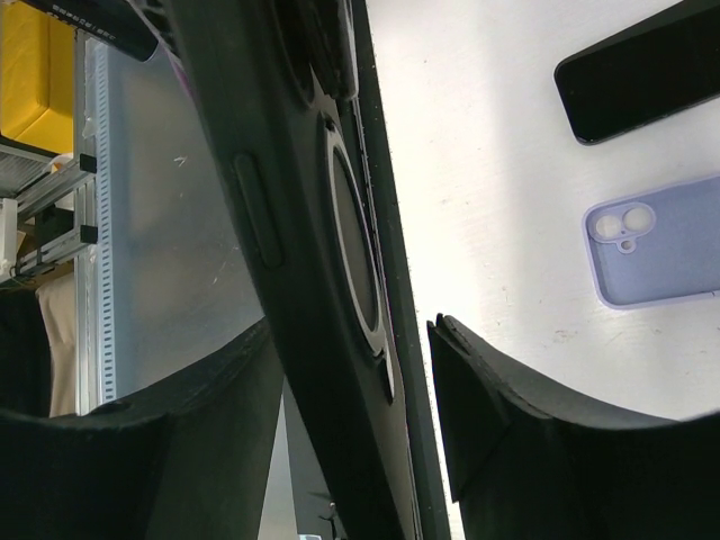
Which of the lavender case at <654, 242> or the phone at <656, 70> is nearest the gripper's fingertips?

That's the lavender case.

